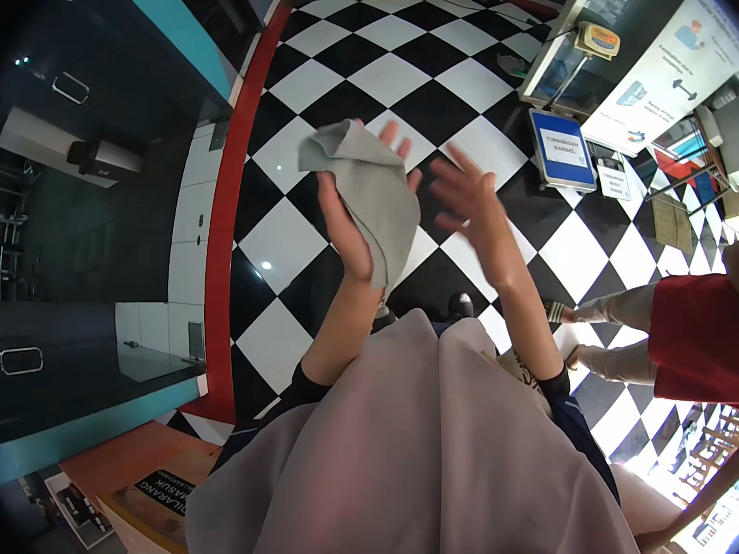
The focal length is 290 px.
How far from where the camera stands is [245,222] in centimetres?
151.6

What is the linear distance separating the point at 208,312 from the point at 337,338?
1.550 meters

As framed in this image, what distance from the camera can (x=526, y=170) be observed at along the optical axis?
142.8 centimetres

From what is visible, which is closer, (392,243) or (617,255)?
(392,243)

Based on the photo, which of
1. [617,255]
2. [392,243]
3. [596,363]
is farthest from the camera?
[617,255]

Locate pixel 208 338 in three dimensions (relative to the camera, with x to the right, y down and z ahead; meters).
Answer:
(-0.979, 0.362, 1.502)

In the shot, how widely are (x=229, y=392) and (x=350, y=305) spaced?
161.4 cm

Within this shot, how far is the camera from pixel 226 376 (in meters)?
1.471

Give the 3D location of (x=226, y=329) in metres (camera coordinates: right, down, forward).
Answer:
(-0.828, 0.295, 1.481)

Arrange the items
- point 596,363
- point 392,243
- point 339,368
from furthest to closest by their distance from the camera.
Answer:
1. point 596,363
2. point 339,368
3. point 392,243

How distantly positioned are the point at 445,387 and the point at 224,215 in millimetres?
1659

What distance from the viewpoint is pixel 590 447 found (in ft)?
0.626

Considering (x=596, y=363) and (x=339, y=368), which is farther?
(x=596, y=363)

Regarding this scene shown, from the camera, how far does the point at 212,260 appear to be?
1524 mm

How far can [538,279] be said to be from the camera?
1.348 metres

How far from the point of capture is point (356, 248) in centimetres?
22.3

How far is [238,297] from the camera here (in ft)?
4.866

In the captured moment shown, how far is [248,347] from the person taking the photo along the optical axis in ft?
4.586

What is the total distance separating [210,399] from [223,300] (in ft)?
2.054

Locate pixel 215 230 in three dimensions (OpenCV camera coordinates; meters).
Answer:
(-0.937, -0.285, 1.531)

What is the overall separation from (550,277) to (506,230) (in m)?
1.400

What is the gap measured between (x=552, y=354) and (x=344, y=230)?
0.278 m
